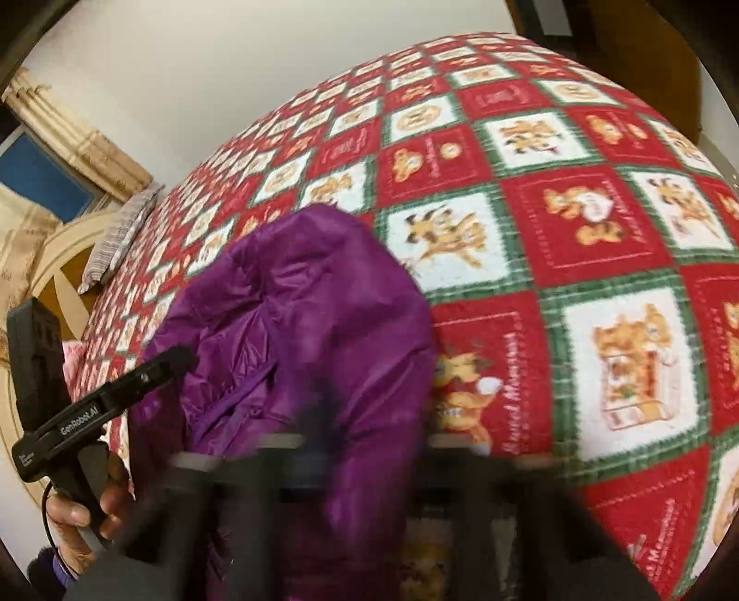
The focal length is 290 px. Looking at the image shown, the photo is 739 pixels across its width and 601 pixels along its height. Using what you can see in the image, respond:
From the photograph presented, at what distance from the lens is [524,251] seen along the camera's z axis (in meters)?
0.146

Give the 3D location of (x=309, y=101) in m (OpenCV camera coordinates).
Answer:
(-0.142, -0.597, 0.616)

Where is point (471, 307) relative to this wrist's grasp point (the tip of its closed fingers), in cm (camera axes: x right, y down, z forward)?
(6.0, -4.1, 1.9)

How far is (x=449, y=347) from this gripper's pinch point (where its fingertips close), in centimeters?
5.2

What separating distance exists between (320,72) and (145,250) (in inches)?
45.40

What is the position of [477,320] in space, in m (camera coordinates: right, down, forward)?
(0.063, 0.003, 0.143)

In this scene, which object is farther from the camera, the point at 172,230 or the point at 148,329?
the point at 172,230

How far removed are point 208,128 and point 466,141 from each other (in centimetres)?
157.9

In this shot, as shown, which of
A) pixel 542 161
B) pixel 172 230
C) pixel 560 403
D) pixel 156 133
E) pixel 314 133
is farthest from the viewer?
pixel 156 133

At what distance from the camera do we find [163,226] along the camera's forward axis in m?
0.689

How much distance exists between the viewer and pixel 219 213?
0.426 meters

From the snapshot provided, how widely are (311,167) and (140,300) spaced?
0.451m

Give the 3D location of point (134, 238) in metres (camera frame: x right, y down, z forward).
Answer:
(-1.076, -0.365, 0.994)

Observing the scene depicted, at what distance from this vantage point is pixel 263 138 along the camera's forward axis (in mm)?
589

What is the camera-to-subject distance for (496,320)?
5.43 inches

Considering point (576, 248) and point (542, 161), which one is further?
point (542, 161)

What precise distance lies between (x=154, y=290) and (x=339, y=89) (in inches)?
24.90

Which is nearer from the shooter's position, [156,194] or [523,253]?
[523,253]

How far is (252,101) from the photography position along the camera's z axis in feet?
3.510

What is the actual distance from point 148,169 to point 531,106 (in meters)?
1.965

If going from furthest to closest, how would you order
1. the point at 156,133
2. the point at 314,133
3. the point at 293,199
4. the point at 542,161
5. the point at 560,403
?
the point at 156,133, the point at 314,133, the point at 293,199, the point at 542,161, the point at 560,403

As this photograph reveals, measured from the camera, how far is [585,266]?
12.2cm

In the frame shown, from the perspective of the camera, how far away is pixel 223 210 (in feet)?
1.383

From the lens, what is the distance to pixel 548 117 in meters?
0.183

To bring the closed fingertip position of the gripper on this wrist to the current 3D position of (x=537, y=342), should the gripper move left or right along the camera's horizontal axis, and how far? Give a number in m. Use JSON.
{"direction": "right", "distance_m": 0.088}

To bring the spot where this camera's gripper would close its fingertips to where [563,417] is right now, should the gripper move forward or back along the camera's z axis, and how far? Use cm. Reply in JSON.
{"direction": "back", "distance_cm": 3.0}
